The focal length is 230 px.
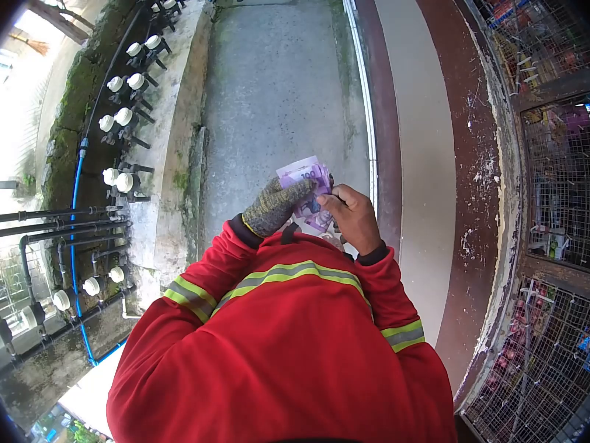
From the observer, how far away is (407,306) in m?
0.351

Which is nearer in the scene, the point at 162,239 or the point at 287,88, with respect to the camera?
the point at 162,239

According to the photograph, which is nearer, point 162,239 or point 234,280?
point 234,280

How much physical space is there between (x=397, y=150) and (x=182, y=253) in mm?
1320

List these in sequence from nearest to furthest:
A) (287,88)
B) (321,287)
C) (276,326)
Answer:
1. (276,326)
2. (321,287)
3. (287,88)

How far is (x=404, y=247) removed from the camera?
926 millimetres

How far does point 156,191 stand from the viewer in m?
1.066

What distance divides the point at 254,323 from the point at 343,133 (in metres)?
1.346

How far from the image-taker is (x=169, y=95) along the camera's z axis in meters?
1.056

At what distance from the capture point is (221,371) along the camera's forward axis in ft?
0.543

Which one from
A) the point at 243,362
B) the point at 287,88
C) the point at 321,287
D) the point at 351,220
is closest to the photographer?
the point at 243,362

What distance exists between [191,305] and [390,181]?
1.040 m

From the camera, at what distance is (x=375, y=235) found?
35.7 centimetres

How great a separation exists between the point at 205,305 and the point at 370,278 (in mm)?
289

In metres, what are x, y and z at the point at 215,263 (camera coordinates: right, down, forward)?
(-0.136, 0.071, 0.366)

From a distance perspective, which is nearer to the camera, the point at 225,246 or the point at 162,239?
the point at 225,246

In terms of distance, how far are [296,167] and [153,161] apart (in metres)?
1.085

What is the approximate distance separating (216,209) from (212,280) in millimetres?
1098

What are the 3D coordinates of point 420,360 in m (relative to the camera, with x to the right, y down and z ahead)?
(0.203, 0.227, 0.277)

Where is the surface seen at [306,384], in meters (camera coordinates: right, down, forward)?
(0.010, 0.148, 0.168)

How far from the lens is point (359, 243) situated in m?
0.352

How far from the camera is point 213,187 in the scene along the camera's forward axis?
1.365 meters

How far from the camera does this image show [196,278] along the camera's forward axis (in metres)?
0.354
